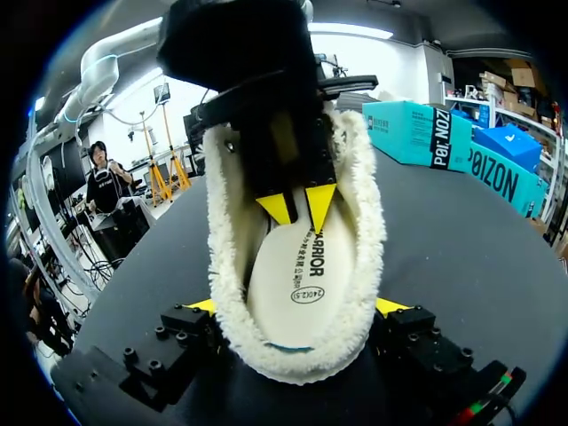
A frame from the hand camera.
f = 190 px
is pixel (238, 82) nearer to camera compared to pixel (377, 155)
Yes
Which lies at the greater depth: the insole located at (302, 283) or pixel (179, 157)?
pixel (179, 157)
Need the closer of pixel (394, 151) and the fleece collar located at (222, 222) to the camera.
fleece collar located at (222, 222)
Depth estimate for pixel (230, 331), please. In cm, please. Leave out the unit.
5.7
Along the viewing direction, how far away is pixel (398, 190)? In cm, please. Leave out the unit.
24.2
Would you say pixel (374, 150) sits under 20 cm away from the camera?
No
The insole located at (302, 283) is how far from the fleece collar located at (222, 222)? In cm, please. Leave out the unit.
5.0
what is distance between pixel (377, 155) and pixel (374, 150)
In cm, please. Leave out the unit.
6.6
